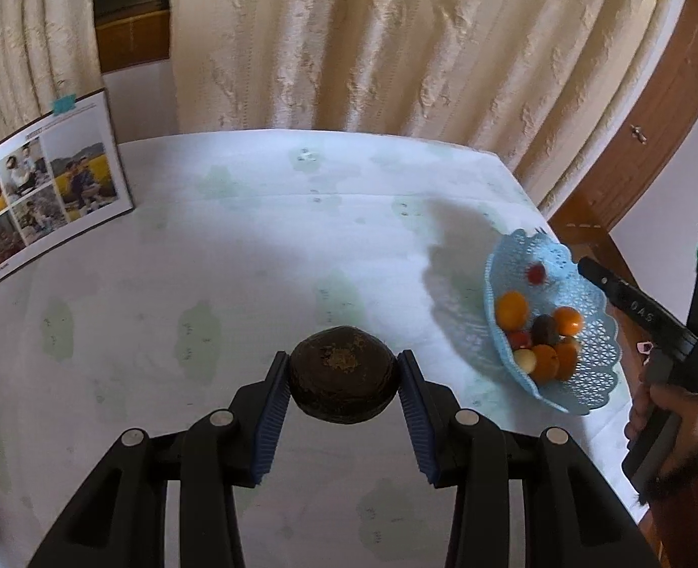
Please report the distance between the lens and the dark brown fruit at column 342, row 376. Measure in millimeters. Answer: Approximately 103 mm.
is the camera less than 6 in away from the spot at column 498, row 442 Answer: Yes.
